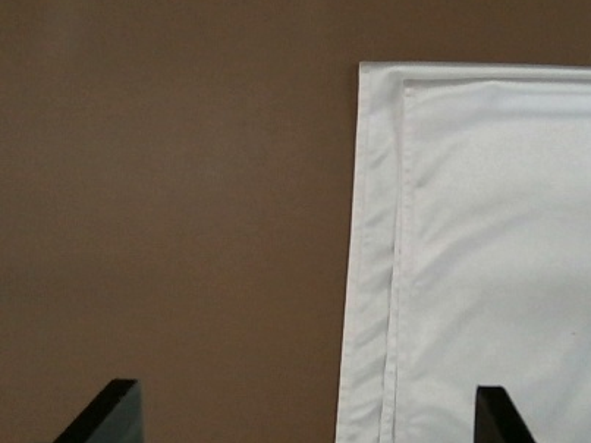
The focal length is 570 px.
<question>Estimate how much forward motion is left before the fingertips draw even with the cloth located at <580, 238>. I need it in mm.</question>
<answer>357 mm</answer>
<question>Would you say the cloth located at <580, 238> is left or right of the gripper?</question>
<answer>right</answer>
